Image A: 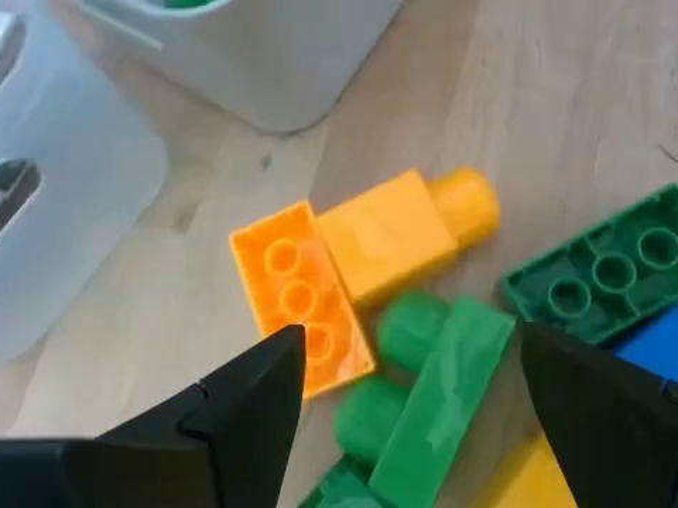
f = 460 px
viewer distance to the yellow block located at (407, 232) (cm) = 15
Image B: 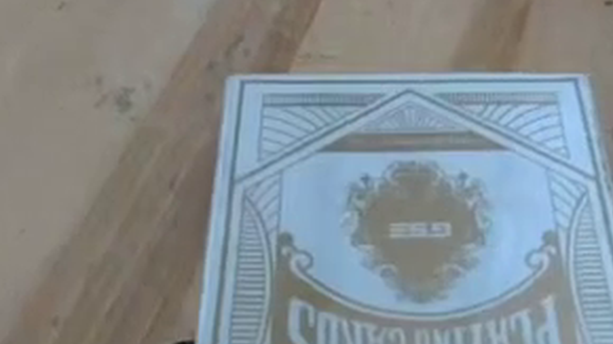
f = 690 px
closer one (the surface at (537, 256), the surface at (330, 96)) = surface at (537, 256)
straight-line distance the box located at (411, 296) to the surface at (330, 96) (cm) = 4
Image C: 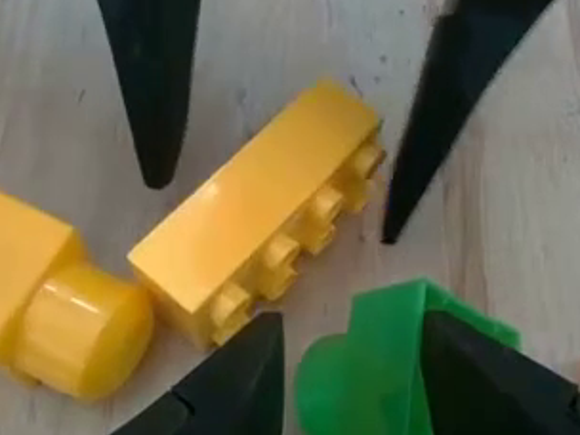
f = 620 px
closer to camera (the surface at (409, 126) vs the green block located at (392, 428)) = green block located at (392, 428)
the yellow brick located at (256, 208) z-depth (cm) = 13
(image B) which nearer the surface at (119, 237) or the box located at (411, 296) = box located at (411, 296)
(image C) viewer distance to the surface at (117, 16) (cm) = 13
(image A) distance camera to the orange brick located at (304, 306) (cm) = 16
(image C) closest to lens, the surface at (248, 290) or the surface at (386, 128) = surface at (248, 290)
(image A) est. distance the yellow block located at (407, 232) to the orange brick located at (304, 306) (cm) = 4
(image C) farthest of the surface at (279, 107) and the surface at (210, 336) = surface at (279, 107)
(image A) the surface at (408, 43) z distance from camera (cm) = 20
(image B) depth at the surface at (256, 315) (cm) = 10
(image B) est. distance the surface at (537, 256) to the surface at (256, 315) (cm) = 4
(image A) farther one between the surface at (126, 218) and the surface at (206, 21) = surface at (126, 218)
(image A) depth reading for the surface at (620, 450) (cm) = 7
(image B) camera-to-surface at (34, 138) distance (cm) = 14
